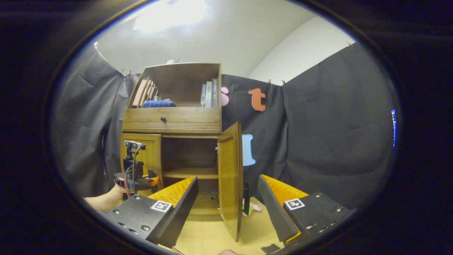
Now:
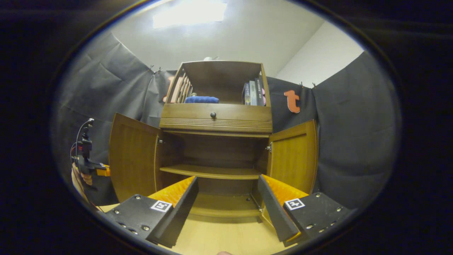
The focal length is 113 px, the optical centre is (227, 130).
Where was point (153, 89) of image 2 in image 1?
[123, 92]
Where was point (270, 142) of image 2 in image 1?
[217, 142]
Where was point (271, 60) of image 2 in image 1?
[245, 59]
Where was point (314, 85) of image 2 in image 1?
[283, 82]
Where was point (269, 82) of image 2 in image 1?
[234, 81]
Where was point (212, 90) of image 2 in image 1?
[175, 92]
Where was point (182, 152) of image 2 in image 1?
hidden
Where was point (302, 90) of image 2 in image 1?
[270, 88]
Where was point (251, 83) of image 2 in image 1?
[208, 83]
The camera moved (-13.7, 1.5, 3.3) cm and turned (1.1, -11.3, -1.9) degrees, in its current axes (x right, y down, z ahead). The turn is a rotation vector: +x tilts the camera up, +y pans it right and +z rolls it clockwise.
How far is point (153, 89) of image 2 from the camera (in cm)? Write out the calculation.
Same point in image 1: (123, 92)
Lens distortion: too large to triangulate
Depth by eye ≈ 81.6 cm
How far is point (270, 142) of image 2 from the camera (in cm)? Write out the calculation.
Same point in image 1: (217, 142)
Lens distortion: small
With the camera's turn undone = (217, 142) rotated by (-1.1, 11.3, 1.9) degrees = (239, 144)
Parallax in x = 239 − 270 = -31 px
Pixels from centre = 239 − 227 = 12 px
Depth = (focal length × move right − pixels from centre × move ahead) ÷ parallax = (113 × (-13.7) − 12 × 3.3) ÷ (-31) = (-1548.1 − 39.6) ÷ (-31) = -1587.7 ÷ (-31) = 51.2 cm
